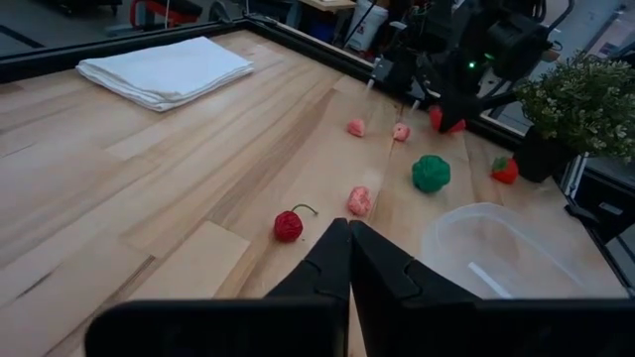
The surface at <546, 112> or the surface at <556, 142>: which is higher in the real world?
The surface at <546, 112> is higher.

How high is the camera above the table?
The camera is at 0.211 m.

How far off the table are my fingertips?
The drop is 0.137 m.

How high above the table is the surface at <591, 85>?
It's 0.182 m up.

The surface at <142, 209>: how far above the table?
It's 0.000 m up.

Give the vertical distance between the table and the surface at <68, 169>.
Its height is 0.000 m.

